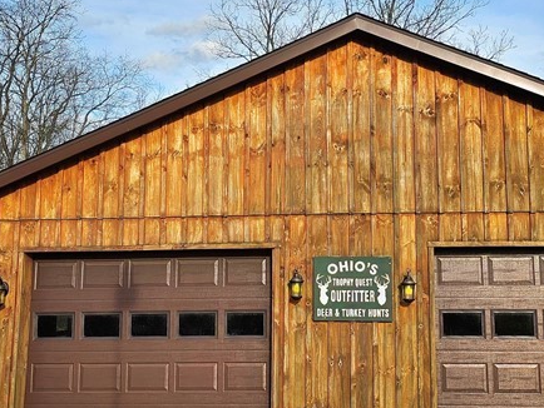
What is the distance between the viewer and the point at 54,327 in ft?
34.1

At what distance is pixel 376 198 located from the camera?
9.84m

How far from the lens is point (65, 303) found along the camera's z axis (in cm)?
1039

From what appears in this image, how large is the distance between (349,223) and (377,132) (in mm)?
1179

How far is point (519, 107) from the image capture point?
971 cm

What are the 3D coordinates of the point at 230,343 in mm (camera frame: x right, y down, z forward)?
(-499, 1675, 9981)

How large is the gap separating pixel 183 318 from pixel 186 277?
50 cm

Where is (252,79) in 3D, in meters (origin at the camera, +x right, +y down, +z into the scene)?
(-0.24, -1.56, 10.25)

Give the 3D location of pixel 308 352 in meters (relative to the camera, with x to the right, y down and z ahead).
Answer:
(0.44, 1.73, 9.68)

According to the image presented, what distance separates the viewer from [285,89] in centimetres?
1024

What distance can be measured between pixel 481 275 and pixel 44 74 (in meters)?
34.6

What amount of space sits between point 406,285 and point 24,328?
471cm

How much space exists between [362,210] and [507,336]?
2208 millimetres

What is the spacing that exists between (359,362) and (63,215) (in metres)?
4.07

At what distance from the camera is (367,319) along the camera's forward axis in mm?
9635

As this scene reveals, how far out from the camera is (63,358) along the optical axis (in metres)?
10.3

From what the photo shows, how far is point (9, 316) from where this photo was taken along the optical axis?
10.3 m

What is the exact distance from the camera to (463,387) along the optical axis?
9.50 metres
